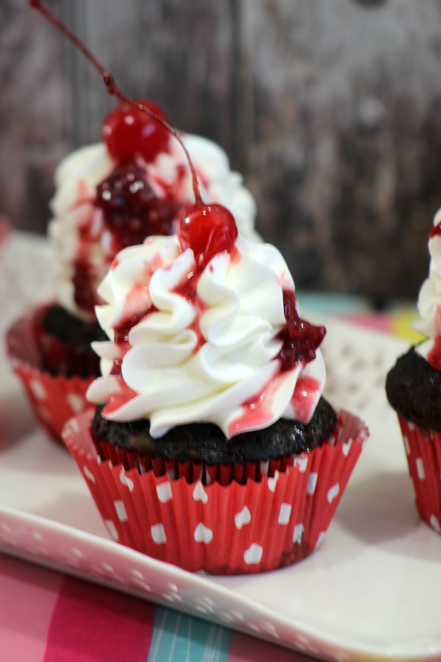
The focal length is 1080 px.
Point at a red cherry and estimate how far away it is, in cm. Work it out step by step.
Location: (135, 131)
Edge pixels: (102, 133), (167, 130)
Span in the image = sqrt((167 - 102)^2 + (133 - 130)^2) = 65 px
Physical span: about 1.9 cm
Distance = focal length * physical span / span in the image = 1080 * 1.9 / 65 = 31.6 cm
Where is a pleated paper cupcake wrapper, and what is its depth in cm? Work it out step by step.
Location: (219, 506)
Edge pixels: (97, 504), (338, 504)
Span in the image = 338 - 97 = 241 px
Physical span: about 5.9 cm
Distance = focal length * physical span / span in the image = 1080 * 5.9 / 241 = 26.4 cm
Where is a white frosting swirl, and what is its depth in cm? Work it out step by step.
Location: (200, 340)
Edge pixels: (99, 292), (323, 386)
Span in the image = sqrt((323 - 99)^2 + (386 - 292)^2) = 243 px
Physical span: about 5.8 cm
Distance = focal length * physical span / span in the image = 1080 * 5.8 / 243 = 25.8 cm
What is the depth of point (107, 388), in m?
0.264
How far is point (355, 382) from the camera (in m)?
0.369
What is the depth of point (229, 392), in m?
0.250
